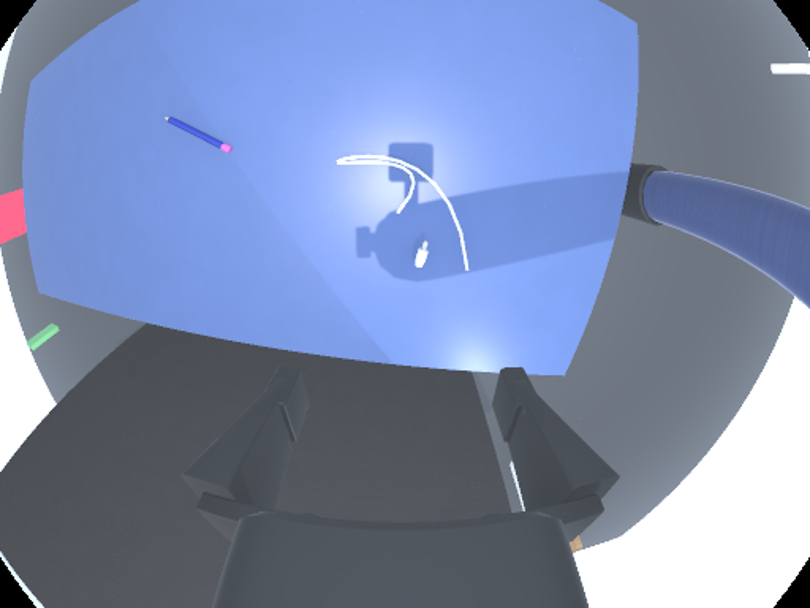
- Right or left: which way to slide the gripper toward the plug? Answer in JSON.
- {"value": "right"}
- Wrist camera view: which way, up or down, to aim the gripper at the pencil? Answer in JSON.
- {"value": "up"}
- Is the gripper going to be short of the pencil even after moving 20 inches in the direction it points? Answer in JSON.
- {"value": false}
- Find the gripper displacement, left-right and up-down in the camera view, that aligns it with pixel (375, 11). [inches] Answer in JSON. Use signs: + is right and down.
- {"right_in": -1.2, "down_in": -11.5}
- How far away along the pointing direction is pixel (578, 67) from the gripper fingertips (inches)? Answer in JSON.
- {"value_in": 10.4}
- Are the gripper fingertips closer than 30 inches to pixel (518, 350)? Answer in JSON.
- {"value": true}
